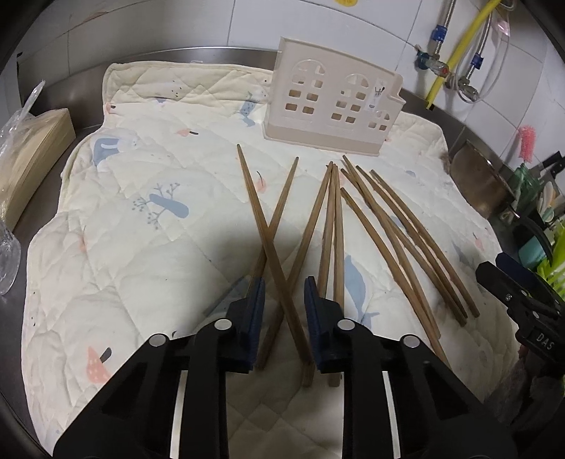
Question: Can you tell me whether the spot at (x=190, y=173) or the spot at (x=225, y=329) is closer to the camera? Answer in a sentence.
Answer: Depth-wise, of the spot at (x=190, y=173) and the spot at (x=225, y=329), the nearer is the spot at (x=225, y=329).

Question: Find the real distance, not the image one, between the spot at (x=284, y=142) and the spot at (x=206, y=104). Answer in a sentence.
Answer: The real-world distance between the spot at (x=284, y=142) and the spot at (x=206, y=104) is approximately 0.148 metres.

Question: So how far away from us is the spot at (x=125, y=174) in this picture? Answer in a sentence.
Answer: Relative to the camera, the spot at (x=125, y=174) sits at a depth of 0.188 metres.

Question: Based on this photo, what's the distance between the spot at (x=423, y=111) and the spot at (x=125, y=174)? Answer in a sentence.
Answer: The actual distance between the spot at (x=423, y=111) and the spot at (x=125, y=174) is close to 0.580 metres.

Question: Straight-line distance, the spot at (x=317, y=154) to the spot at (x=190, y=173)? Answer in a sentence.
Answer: As the crow flies, the spot at (x=317, y=154) to the spot at (x=190, y=173) is 0.166 metres.

